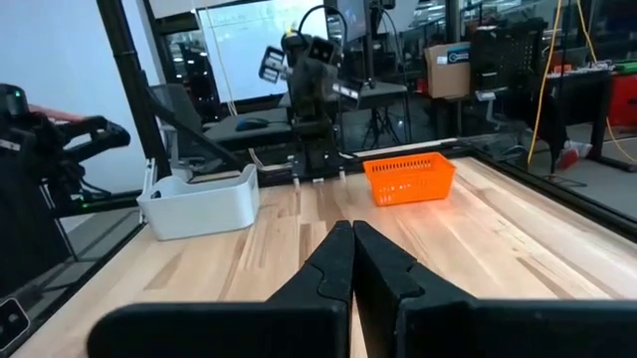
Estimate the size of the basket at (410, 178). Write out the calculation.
True span ≈ 14.0 cm
Edge pixels: (371, 184), (453, 173)
Span in the image = √((453 - 371)² + (184 - 173)²) = 83 px
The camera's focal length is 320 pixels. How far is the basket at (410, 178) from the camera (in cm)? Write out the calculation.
Depth = focal length × true span / span in the image = 320 × 14.0 / 83 = 54.0 cm
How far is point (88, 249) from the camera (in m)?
2.453
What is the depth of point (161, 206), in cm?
53.5
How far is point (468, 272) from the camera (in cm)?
37.5
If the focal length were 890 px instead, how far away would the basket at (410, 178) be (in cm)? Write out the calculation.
Depth = focal length × true span / span in the image = 890 × 14.0 / 83 = 150.1 cm
